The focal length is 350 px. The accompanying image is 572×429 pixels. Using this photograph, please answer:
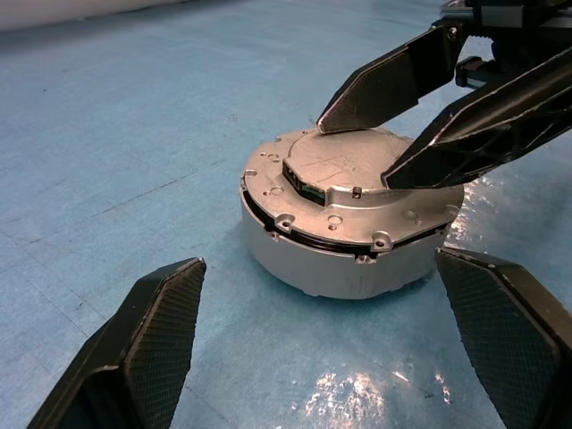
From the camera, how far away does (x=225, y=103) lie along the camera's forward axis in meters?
0.292

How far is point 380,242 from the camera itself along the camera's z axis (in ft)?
0.391

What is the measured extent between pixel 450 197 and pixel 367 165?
0.034 meters

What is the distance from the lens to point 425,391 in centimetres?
12.0

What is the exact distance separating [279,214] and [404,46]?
97mm

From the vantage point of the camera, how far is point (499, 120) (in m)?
0.094

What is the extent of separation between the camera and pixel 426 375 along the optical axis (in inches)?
4.87

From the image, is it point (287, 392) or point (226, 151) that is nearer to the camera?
point (287, 392)

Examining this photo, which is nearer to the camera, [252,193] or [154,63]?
[252,193]

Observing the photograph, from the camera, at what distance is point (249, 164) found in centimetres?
15.0

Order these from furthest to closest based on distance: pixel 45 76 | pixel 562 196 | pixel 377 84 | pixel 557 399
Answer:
pixel 45 76
pixel 562 196
pixel 377 84
pixel 557 399

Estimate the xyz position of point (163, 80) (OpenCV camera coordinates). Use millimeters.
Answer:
(-115, -128, 324)

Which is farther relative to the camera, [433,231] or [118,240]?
[118,240]

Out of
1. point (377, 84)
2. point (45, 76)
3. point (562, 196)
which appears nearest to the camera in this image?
point (377, 84)

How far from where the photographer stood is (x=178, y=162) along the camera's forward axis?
0.727 ft

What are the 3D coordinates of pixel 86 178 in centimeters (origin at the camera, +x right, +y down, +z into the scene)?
(-11.9, -2.4, 20.7)

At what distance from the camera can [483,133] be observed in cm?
9.5

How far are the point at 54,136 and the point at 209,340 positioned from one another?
20.4cm

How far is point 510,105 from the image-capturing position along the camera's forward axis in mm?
95

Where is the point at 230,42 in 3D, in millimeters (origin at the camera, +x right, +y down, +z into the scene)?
(-69, -215, 425)

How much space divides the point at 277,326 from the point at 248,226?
0.041 meters

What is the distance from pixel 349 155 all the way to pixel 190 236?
85 mm

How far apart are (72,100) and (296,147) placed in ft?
0.781
